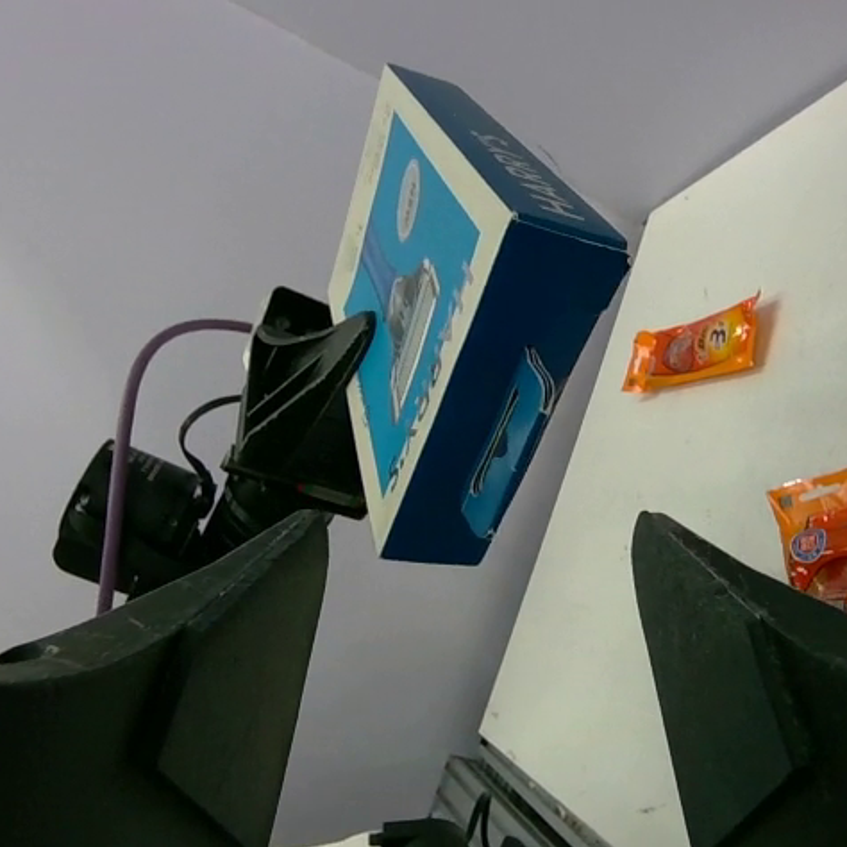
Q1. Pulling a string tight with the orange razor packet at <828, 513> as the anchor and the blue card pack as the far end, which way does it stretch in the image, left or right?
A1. left

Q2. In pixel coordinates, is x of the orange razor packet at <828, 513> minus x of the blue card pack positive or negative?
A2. positive

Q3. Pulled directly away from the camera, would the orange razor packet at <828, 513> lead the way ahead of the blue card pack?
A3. yes

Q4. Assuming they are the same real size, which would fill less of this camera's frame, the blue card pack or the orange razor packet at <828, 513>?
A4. the orange razor packet

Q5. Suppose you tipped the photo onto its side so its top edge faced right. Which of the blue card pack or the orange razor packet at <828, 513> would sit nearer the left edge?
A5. the orange razor packet

